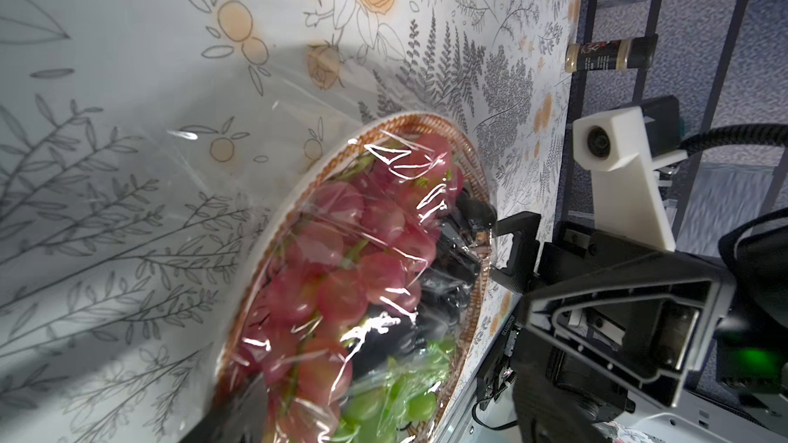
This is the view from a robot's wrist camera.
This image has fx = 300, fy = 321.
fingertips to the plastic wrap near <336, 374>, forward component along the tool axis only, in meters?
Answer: 0.005 meters
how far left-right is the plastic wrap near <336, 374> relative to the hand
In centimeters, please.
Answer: 1.8 centimeters left
